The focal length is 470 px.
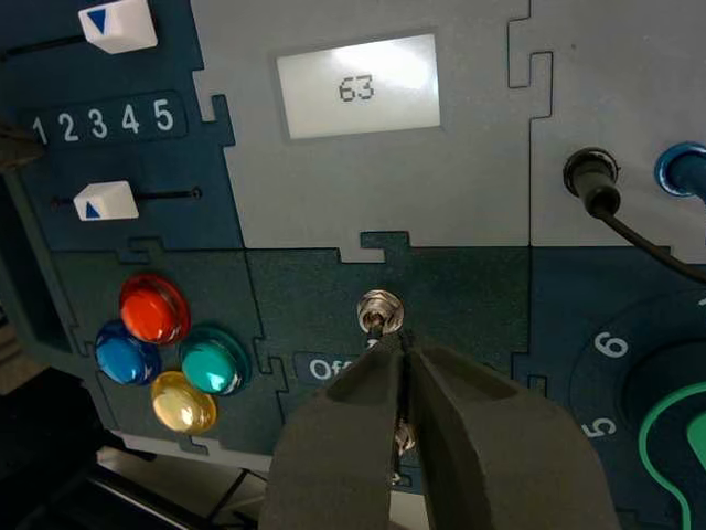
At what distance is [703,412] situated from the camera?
0.121 m

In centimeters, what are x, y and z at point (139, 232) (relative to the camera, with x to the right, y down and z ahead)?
(-8.4, -1.3, 19.0)

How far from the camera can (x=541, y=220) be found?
0.136 m

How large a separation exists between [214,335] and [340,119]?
0.339ft

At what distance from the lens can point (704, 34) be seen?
0.107 metres

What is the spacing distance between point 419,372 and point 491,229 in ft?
0.184

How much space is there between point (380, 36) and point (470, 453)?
11.2cm

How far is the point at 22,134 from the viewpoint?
0.179m

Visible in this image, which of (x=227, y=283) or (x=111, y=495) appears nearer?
(x=227, y=283)

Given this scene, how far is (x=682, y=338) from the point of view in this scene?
5.30 inches

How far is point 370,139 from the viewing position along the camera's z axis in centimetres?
14.5

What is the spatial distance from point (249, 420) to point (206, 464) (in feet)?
0.852

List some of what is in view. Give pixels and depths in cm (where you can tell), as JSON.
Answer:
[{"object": "top switch", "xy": [378, 315], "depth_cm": 16.1}, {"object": "white display window", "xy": [359, 87]}]

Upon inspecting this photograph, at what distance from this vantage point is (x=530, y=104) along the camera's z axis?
126 mm

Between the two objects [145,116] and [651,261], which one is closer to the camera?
[651,261]

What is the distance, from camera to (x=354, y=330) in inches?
6.83

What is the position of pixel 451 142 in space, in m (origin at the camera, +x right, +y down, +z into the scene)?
(0.029, -0.036, 0.137)

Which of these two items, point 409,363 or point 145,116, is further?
point 145,116
